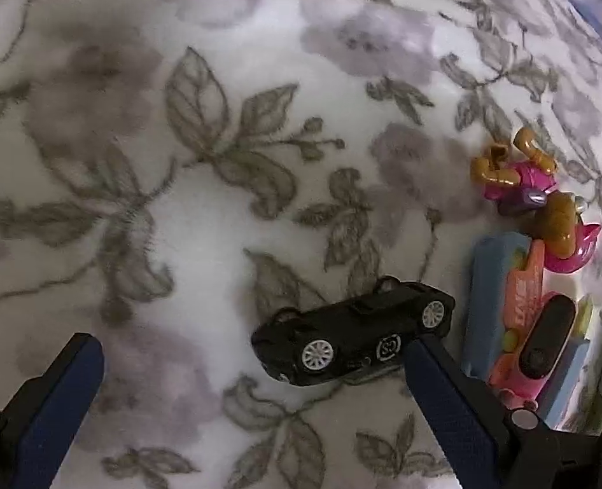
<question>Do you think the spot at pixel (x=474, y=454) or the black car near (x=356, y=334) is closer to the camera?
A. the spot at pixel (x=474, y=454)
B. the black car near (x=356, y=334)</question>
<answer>A</answer>
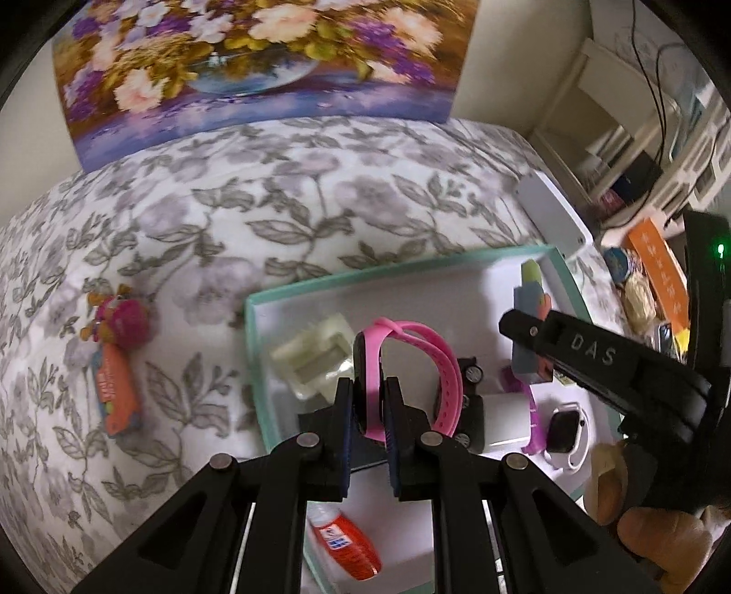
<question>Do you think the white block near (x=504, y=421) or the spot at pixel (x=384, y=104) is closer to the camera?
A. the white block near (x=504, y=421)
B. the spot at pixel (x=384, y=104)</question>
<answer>A</answer>
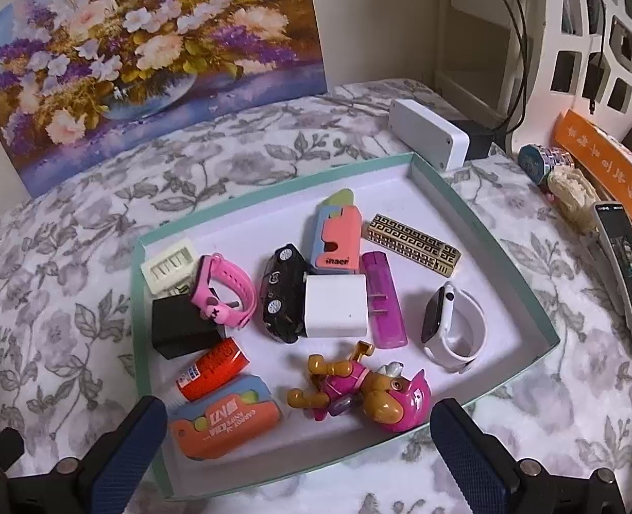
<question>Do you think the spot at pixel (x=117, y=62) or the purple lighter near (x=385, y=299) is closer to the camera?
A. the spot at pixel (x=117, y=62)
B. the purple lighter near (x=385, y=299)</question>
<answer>B</answer>
